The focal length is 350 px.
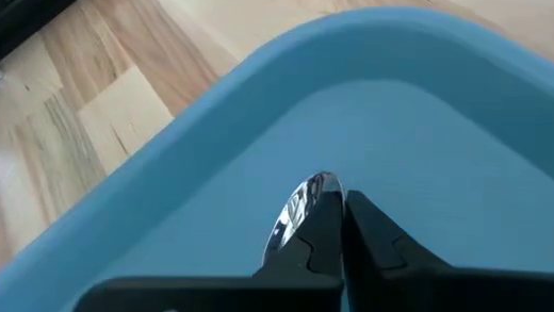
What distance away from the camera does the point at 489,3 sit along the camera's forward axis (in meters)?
0.14

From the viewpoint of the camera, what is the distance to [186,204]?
15.0 cm

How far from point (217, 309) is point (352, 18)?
4.99 inches

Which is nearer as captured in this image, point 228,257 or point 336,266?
point 336,266

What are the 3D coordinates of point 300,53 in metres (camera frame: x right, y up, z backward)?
(0.010, 0.042, -0.142)

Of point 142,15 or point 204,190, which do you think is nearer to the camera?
point 204,190

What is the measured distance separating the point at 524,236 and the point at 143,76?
19.2cm

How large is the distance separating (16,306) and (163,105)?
104mm

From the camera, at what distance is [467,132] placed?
122 mm

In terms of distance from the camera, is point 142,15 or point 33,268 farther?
point 142,15

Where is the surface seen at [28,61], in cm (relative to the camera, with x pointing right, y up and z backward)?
(-17.0, 6.5, -24.2)

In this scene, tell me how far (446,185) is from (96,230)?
13.6 centimetres

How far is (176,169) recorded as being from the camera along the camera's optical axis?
14.5 cm

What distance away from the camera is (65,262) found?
5.68 inches

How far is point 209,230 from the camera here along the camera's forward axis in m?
0.14

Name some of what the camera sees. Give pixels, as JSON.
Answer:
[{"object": "bowl", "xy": [312, 199]}]

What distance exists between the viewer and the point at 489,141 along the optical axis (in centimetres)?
11.9

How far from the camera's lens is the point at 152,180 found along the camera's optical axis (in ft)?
0.47
